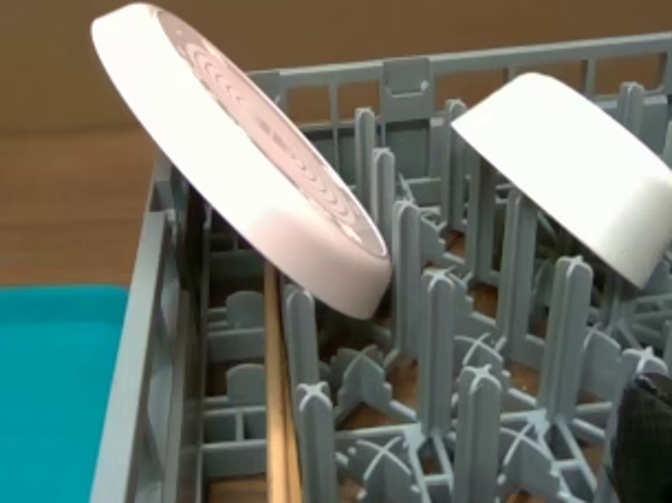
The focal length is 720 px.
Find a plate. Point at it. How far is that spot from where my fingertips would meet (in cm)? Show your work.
Where the fingertips would meet: pixel (271, 409), depth ≈ 9.5 cm
Plate: pixel (236, 162), depth ≈ 24.9 cm
Forward = object depth - fingertip depth = 24.9 - 9.5 = 15.4 cm
Right of the fingertips ≈ -1.2 cm
Down from the fingertips ≈ -3.0 cm
Straight-line distance = √(forward² + right² + down²) = √(15.4² + (-1.2)² + (-3.0)²) = 15.7 cm
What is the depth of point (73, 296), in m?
0.401
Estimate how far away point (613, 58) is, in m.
0.466
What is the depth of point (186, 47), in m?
0.295
